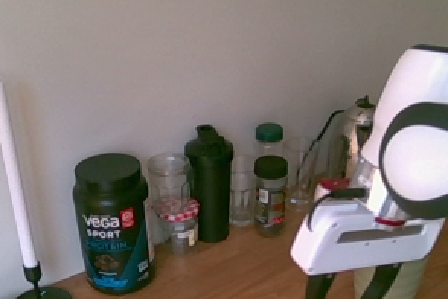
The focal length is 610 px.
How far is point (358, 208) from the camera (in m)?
0.658
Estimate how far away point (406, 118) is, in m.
0.515
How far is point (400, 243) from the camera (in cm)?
70.8
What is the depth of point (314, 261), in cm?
64.9
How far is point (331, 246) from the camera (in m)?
0.650
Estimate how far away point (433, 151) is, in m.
0.490
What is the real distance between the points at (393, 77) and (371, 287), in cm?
27.3
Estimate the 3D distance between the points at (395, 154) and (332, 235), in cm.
15.0
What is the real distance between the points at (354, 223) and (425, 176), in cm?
16.0
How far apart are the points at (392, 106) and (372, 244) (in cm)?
15.9
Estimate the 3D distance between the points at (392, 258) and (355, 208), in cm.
10.1
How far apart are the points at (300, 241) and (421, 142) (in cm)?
19.9
